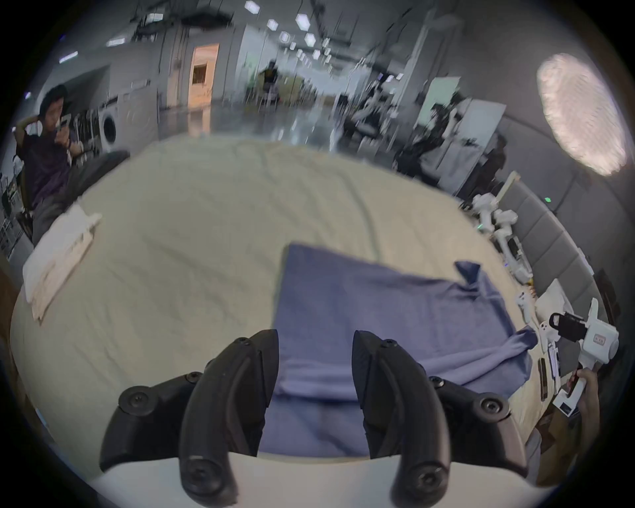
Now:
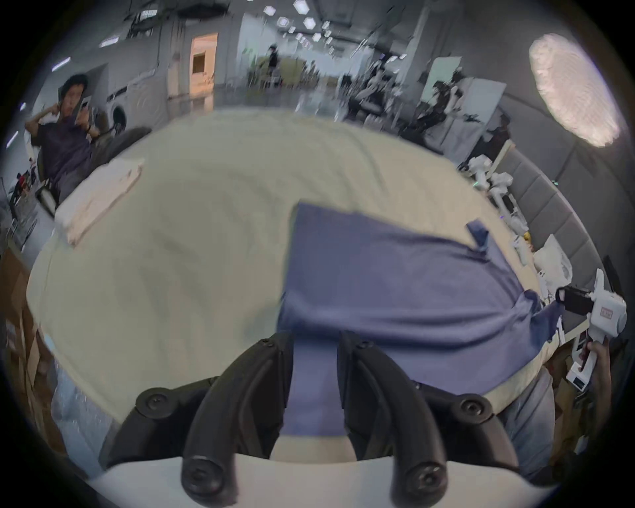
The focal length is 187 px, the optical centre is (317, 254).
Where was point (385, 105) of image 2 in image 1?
[380, 126]
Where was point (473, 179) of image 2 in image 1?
[477, 219]
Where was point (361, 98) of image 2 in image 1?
[357, 119]
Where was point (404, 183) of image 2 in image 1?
[405, 248]
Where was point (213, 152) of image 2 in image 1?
[172, 206]
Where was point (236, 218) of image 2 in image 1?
[182, 334]
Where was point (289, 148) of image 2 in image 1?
[263, 202]
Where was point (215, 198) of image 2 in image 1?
[161, 295]
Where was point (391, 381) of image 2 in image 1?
on the gripper
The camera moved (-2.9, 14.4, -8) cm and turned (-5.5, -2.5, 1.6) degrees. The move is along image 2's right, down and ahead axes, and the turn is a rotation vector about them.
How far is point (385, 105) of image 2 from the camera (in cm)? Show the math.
Same point in image 1: (380, 126)
Lens distortion: too large to triangulate
Depth by eye: about 323.5 cm
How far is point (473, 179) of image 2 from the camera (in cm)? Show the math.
Same point in image 1: (477, 219)
Lens distortion: too large to triangulate
Depth by eye: about 79.2 cm
